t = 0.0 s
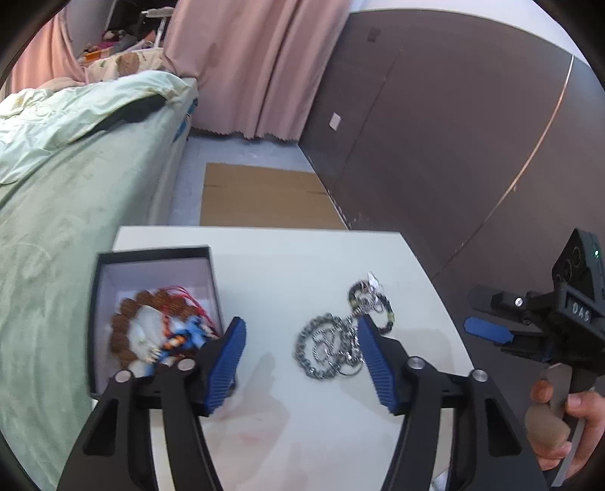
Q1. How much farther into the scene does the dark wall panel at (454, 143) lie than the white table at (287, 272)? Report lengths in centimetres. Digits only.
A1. 29.2

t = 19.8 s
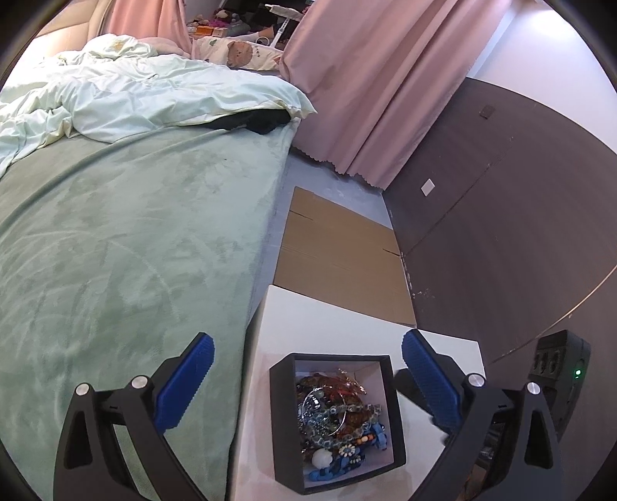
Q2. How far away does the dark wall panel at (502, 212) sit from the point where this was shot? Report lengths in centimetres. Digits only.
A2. 70.4

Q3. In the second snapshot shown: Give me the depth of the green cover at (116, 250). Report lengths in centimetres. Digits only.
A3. 20.5

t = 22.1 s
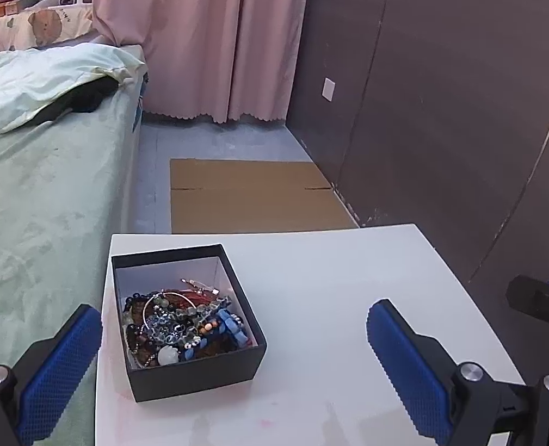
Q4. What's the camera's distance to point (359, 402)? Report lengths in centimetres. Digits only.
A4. 26.8

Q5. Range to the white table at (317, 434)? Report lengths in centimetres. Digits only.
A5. 23.8

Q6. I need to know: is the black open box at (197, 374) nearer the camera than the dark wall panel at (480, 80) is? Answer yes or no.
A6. Yes

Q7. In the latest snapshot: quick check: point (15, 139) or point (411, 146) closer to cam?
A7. point (15, 139)

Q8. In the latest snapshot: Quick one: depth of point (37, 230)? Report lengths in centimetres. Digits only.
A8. 34.3

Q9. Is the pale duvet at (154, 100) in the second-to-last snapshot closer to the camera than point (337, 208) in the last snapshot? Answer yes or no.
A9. Yes

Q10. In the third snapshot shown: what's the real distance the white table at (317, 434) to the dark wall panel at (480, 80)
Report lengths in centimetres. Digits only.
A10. 84.0

